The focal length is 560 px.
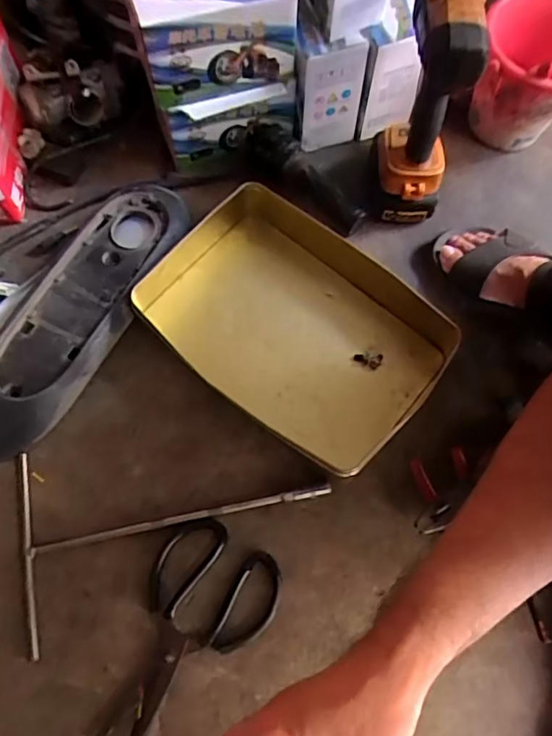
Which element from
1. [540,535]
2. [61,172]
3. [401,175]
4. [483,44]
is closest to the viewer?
[540,535]

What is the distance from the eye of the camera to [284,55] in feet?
2.00

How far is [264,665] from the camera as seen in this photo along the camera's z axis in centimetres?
51.4

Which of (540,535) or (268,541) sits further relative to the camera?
(268,541)

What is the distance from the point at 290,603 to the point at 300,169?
0.49 m

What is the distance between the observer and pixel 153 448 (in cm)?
58.9

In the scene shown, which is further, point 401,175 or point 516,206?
point 516,206

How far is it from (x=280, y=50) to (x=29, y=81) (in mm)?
299

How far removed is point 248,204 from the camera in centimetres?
67.3

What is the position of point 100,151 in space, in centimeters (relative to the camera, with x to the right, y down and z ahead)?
(-21.9, -27.1, 71.6)

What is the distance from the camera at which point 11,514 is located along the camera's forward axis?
1.854 feet

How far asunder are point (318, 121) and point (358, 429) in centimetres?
38.9

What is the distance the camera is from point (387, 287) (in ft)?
2.08

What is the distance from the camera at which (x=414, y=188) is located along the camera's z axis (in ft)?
2.13

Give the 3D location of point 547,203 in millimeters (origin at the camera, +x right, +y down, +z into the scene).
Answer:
(353, -214, 727)

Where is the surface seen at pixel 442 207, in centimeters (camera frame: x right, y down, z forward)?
(21.0, -20.1, 70.4)

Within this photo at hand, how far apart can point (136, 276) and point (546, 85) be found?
1.687ft

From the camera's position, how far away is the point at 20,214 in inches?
27.17

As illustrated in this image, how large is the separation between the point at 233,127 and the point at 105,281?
24.6 cm

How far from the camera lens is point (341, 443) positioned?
1.936 ft

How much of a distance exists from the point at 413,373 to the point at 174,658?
0.38 metres

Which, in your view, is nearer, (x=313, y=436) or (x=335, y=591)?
(x=335, y=591)

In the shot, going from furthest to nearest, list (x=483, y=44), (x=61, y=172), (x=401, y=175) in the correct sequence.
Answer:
(x=61, y=172), (x=401, y=175), (x=483, y=44)
